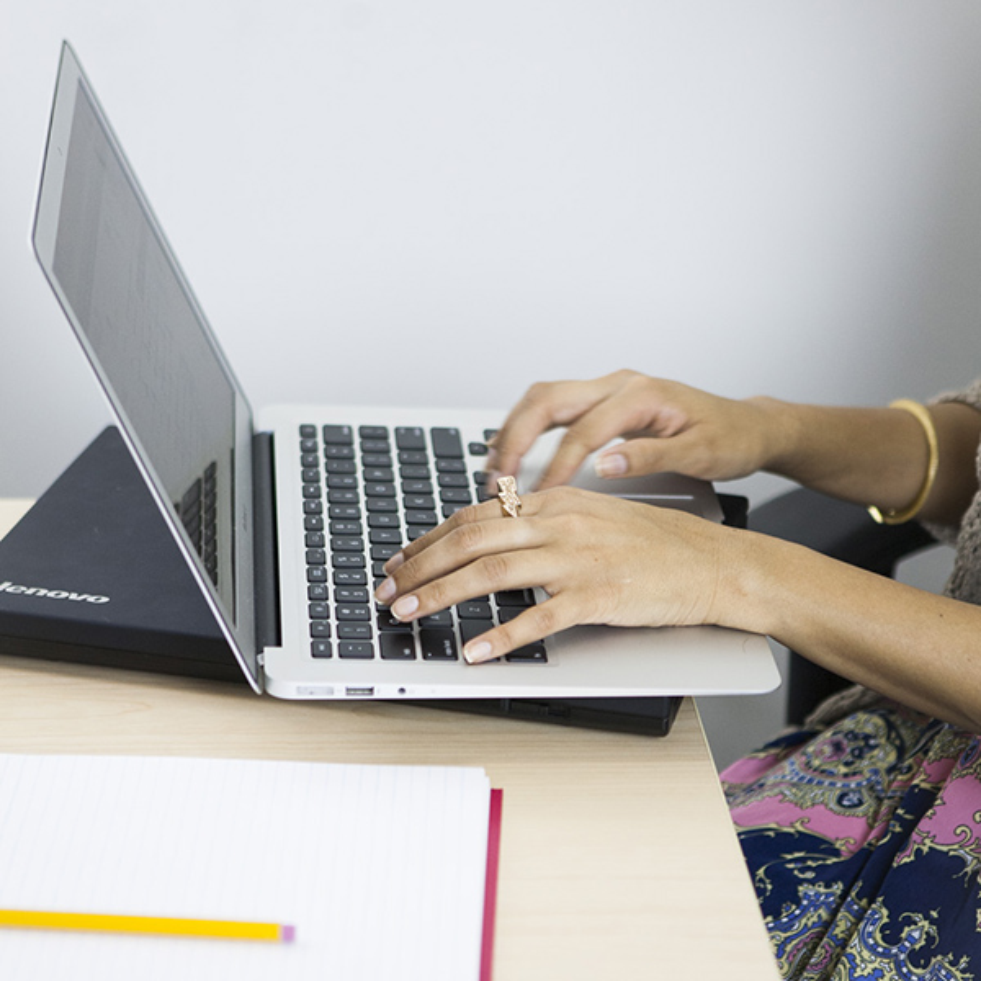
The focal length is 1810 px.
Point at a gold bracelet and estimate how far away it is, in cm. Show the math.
Pixel: (931, 466)
Opposite edges: (901, 524), (924, 406)
Size in pixels = √((924 − 901)² + (524 − 406)²) = 120 px
Physical size ≈ 6.6 cm
Distance from the camera = focal length × physical size ÷ size in pixels = 1810 × 6.6 ÷ 120 = 99.5 cm
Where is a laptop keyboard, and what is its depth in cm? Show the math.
Pixel: (375, 527)
Opposite edges: (358, 429), (421, 658)
Size in pixels = √((421 − 358)² + (658 − 429)²) = 238 px
Physical size ≈ 11.3 cm
Distance from the camera = focal length × physical size ÷ size in pixels = 1810 × 11.3 ÷ 238 = 85.9 cm
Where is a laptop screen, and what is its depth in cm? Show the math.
Pixel: (143, 337)
Opposite edges: (64, 58), (246, 612)
Size in pixels = √((246 − 64)² + (612 − 58)²) = 583 px
Physical size ≈ 24.4 cm
Distance from the camera = focal length × physical size ÷ size in pixels = 1810 × 24.4 ÷ 583 = 75.8 cm
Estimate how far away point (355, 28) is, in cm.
115.9
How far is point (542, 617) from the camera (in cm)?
74.9
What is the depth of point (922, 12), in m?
1.168
